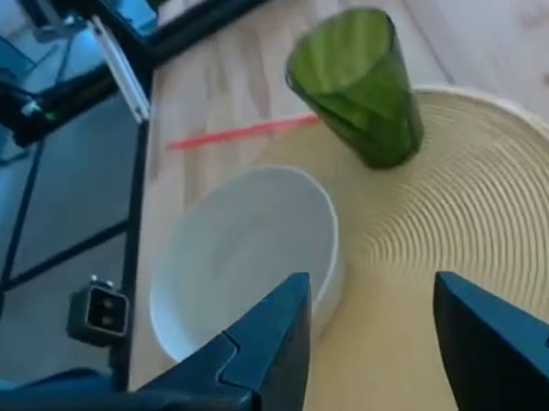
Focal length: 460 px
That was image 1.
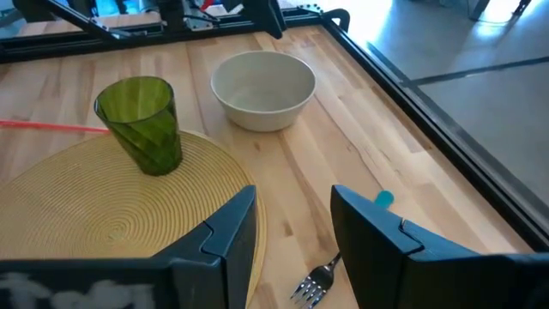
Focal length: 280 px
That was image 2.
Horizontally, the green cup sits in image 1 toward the right.
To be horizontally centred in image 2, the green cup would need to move right.
